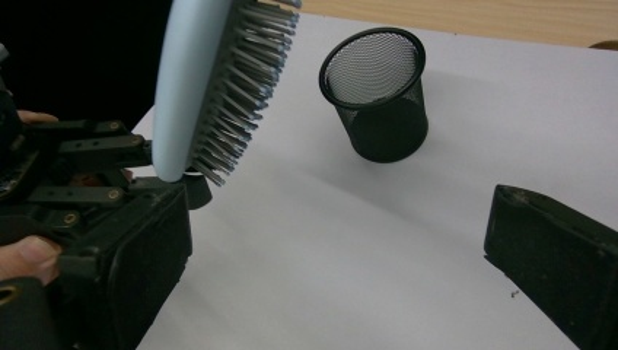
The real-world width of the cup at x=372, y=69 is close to 0.08 metres.
